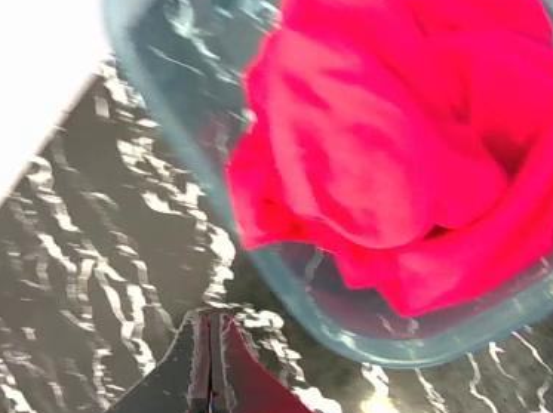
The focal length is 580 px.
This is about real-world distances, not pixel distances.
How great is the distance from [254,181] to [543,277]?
175 millimetres

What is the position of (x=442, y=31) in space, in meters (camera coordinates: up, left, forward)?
(0.101, -0.096, 0.357)

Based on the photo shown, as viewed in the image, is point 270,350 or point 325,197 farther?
point 270,350

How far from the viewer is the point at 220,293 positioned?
1.559 feet

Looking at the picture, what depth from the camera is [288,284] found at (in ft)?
1.21

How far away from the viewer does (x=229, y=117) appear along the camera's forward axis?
0.46m

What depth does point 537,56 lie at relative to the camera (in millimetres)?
330

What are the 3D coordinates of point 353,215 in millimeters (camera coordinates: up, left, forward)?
(-6, -45, 355)

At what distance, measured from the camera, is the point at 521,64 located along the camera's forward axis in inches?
13.04

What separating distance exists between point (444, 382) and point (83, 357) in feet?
1.12

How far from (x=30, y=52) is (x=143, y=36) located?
95 millimetres

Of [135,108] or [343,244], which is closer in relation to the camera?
[343,244]

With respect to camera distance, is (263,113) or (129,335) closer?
(263,113)

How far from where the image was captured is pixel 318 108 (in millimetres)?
365

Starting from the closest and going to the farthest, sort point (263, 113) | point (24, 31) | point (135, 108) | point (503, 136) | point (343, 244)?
point (503, 136), point (343, 244), point (263, 113), point (24, 31), point (135, 108)

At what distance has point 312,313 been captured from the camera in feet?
1.21

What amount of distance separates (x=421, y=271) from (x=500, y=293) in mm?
45

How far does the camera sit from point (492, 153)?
1.103 feet

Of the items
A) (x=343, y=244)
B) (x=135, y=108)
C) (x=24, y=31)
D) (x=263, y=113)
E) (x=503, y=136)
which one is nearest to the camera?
(x=503, y=136)

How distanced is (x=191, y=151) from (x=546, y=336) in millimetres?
284

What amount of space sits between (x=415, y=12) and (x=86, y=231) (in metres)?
0.35

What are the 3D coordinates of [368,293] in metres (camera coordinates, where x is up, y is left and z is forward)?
(-0.059, -0.061, 0.395)

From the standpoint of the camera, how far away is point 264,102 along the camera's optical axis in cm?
39.9
